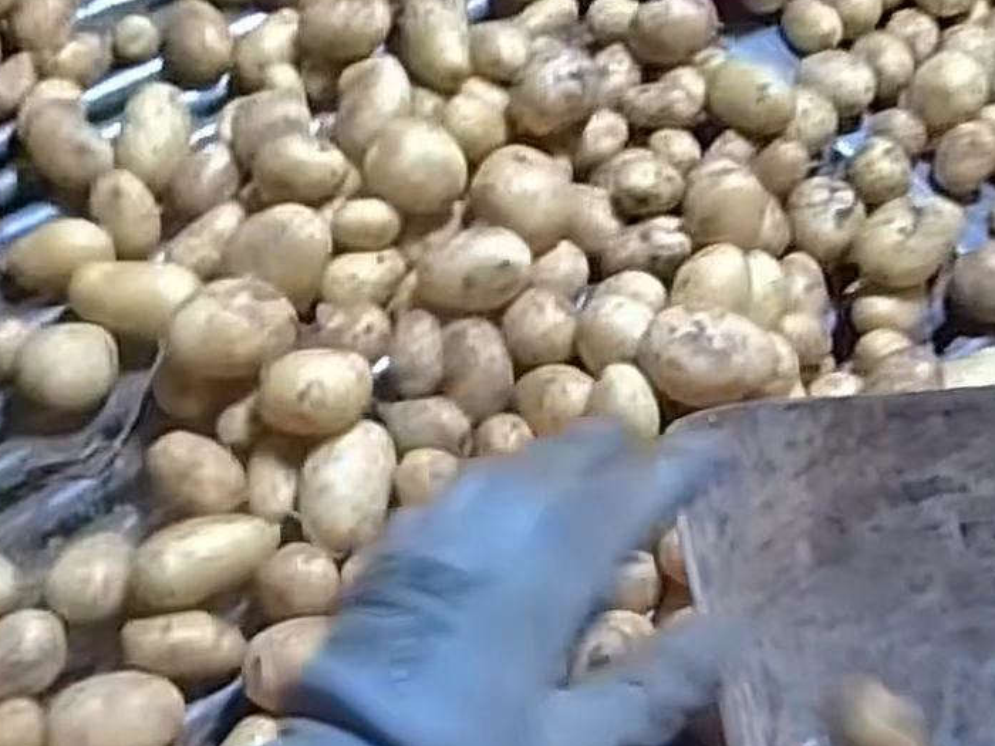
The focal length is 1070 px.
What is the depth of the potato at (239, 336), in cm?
50.5
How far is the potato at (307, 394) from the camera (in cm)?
49.9
